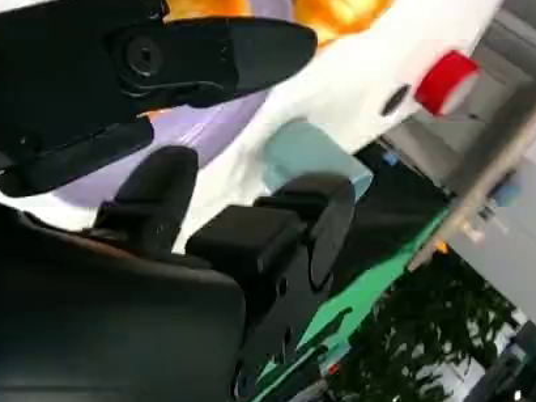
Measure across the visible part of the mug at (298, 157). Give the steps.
Physical size ≈ 10.6 cm
Endpoints: (261, 153), (363, 164)
Apparent size = √((363 - 261)² + (164 - 153)²) = 103 px
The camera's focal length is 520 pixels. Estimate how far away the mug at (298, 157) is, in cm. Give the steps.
Distance = focal length · physical size / apparent size = 520 · 10.6 / 103 = 53.5 cm
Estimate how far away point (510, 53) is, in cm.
203.9
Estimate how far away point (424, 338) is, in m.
3.615
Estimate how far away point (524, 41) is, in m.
1.995
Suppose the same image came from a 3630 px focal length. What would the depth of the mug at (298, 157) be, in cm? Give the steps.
Distance = focal length · physical size / apparent size = 3630 · 10.6 / 103 = 373.6 cm
